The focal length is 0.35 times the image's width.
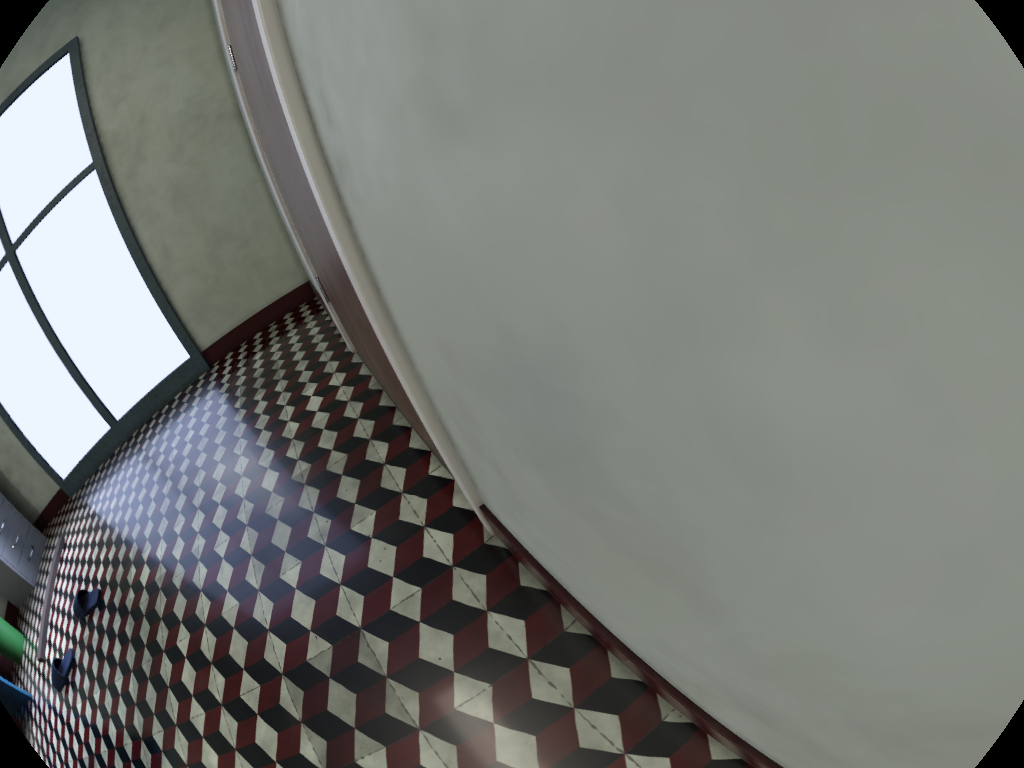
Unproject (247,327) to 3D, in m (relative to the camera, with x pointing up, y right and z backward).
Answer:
(0.302, -1.414, -1.566)

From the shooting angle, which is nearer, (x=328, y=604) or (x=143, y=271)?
(x=328, y=604)

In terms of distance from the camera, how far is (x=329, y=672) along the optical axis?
41.0cm

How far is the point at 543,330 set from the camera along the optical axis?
11.2 centimetres

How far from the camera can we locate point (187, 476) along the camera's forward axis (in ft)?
2.81

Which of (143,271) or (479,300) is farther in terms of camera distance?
(143,271)

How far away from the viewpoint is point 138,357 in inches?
46.31

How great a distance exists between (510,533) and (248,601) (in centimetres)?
60.3

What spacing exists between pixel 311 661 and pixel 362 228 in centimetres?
66.3

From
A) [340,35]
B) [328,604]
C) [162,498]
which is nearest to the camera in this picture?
[340,35]

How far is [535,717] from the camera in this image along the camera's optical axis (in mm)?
338

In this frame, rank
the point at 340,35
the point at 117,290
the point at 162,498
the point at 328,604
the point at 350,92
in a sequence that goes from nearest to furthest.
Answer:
the point at 340,35
the point at 350,92
the point at 328,604
the point at 162,498
the point at 117,290

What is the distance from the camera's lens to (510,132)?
0.07 meters

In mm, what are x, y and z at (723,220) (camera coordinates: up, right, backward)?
(26, 33, -47)

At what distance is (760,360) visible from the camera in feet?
0.18

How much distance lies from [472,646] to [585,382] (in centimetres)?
51.1

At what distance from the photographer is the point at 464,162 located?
0.301ft

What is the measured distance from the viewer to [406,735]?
0.33m

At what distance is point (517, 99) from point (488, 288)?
2.76 inches

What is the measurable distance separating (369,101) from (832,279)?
0.543 feet

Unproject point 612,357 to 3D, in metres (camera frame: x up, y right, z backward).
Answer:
(0.007, 0.026, -0.091)

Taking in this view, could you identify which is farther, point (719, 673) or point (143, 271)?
point (143, 271)

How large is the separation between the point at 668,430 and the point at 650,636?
234 mm
